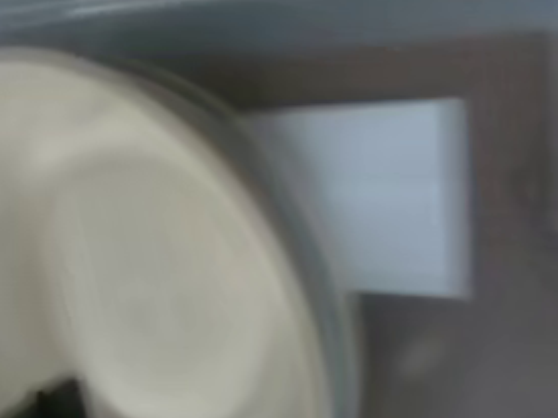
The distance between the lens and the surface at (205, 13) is 27.4 centimeters.
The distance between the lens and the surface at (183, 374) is 28.2 centimeters.
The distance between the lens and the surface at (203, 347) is 27.6 centimeters.
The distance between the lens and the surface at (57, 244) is 30.3 centimeters.
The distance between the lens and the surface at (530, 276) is 23.0 centimeters.
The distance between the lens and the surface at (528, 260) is 23.0 centimeters.
